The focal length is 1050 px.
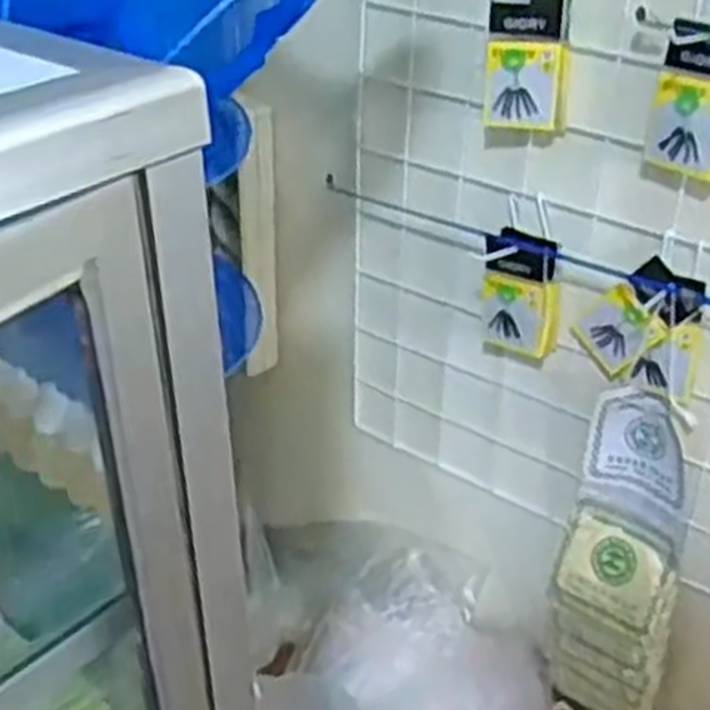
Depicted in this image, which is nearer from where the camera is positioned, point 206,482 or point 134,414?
point 134,414

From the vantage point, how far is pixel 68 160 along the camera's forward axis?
349mm

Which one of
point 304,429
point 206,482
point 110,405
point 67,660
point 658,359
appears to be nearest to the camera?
point 110,405

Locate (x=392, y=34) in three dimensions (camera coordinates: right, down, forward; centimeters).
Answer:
(2.8, -24.3, 78.6)

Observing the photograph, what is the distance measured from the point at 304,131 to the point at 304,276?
0.138 meters

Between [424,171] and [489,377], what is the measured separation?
0.599 feet

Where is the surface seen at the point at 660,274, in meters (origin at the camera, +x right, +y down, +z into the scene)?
(0.213, -0.056, 0.724)

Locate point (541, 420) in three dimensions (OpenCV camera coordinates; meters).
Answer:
(0.153, 0.053, 0.859)

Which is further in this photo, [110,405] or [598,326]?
[598,326]

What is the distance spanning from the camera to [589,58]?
69.9cm

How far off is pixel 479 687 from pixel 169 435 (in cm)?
58.6

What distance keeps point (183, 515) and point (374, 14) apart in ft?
1.575

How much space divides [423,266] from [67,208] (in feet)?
1.762

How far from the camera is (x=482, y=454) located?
3.022ft

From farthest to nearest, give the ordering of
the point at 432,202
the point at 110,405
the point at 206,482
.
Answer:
1. the point at 432,202
2. the point at 206,482
3. the point at 110,405

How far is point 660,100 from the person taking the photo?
667 millimetres

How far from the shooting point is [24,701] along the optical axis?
2.036 ft

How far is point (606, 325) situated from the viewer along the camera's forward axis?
0.763m

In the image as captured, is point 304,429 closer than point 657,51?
No

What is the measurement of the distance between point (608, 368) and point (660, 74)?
0.220m

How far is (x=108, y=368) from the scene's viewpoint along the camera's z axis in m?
0.389

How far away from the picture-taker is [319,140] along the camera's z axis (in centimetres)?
87.1

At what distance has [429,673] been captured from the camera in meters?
0.933
